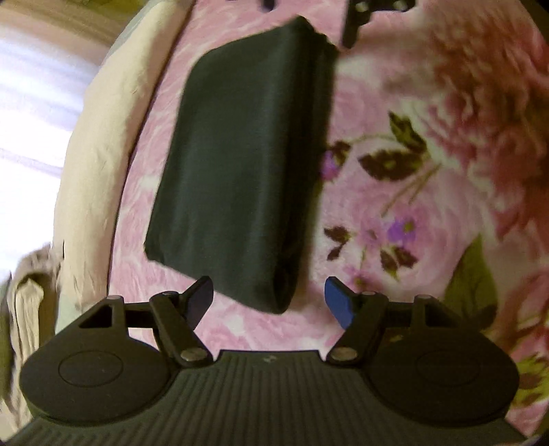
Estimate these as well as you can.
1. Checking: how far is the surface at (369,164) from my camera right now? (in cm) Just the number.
19.9
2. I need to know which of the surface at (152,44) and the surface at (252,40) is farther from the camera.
surface at (152,44)
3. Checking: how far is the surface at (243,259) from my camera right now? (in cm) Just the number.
20.4
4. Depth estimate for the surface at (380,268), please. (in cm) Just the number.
17.9
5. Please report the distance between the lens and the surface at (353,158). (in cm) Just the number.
20.9
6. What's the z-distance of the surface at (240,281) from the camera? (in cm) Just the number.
20.5
